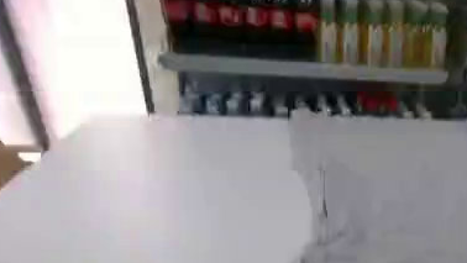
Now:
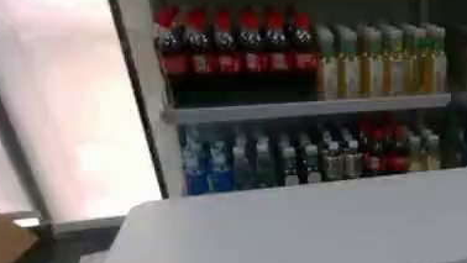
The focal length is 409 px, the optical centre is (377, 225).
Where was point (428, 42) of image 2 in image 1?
[429, 17]
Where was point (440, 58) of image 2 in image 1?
[440, 35]
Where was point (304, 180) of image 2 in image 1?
hidden
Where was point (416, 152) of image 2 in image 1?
hidden
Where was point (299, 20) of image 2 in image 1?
out of view
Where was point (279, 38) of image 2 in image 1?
out of view
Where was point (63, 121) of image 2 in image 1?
[72, 61]
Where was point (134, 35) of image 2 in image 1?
out of view
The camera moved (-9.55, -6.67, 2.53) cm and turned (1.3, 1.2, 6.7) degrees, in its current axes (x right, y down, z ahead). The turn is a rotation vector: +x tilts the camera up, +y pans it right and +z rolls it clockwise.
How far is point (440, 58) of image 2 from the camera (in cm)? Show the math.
Match in image 1: (440, 35)
Lens distortion: small
Corrected for the turn = (440, 35) rotated by (-1.3, -1.2, -6.7) degrees = (409, 41)
Disparity in x = 409 - 440 = -31 px
Pixels from centre = 409 - 377 = 32 px
Depth = (focal length · move right - pixels from centre · move ahead) / disparity = (409 · (-9.55) - 32 · 2.53) / (-31) = (-3905.95 - 80.96) / (-31) = -3986.91 / (-31) = 128.6 cm
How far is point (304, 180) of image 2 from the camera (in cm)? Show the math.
Match in image 1: hidden, so can't triangulate
Depth by eye ≈ 135.8 cm
